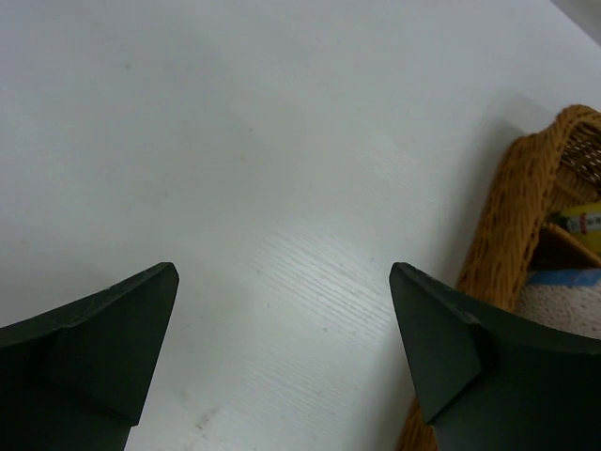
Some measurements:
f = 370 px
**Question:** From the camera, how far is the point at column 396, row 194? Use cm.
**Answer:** 31.2 centimetres.

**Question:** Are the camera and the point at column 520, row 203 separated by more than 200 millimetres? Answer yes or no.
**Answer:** Yes.

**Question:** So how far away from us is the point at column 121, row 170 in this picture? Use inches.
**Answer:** 9.9 inches.

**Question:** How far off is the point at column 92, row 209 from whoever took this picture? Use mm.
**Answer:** 244 millimetres.

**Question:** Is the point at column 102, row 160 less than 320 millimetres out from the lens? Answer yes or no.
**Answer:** Yes.

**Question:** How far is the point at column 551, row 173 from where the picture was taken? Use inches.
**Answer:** 11.2 inches.

